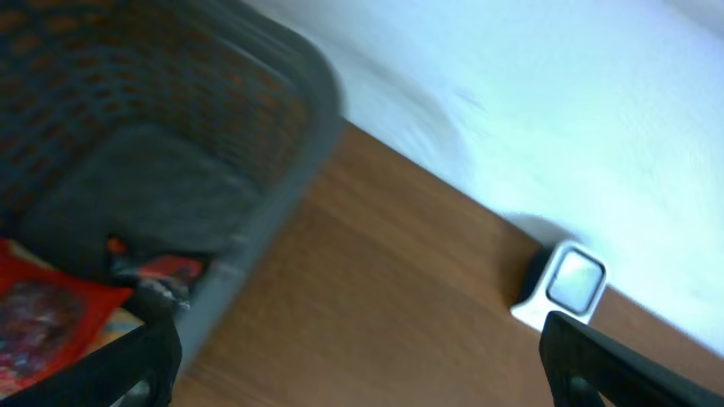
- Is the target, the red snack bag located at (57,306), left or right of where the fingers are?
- left
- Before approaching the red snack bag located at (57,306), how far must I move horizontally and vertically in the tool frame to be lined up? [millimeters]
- 307 mm left, 180 mm down
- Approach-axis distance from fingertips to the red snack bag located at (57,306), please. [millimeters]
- 210 mm
